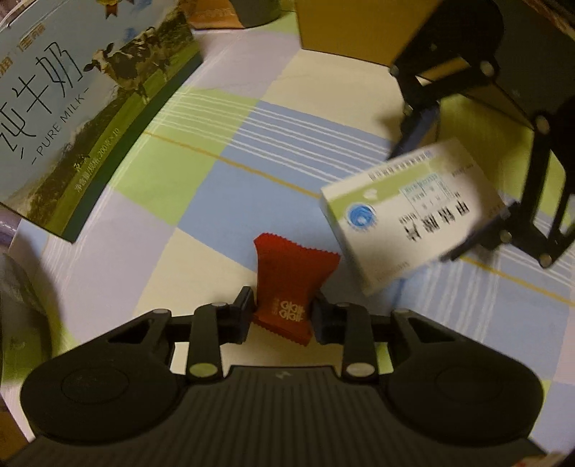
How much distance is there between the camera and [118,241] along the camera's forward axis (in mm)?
208

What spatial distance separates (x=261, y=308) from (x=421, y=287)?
10.8 cm

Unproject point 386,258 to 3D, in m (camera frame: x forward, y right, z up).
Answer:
(0.151, 0.062, -0.017)

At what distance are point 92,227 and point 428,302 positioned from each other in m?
0.297

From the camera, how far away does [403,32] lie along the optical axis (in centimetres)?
19.0

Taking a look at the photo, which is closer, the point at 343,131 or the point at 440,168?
the point at 440,168

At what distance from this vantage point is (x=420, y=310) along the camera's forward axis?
0.156 metres

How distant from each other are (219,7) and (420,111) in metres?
0.325

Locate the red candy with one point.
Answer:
[291,284]

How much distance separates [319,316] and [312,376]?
48mm

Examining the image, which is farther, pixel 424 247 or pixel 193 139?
pixel 193 139

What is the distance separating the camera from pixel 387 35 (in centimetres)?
20.3

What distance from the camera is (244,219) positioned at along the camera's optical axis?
19.7 centimetres

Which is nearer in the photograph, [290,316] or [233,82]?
[290,316]

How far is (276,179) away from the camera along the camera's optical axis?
8.11 inches

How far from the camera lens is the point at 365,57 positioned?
24.3 centimetres

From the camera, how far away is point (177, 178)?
0.221 meters

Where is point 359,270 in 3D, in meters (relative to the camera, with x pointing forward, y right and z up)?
(0.155, 0.046, -0.024)
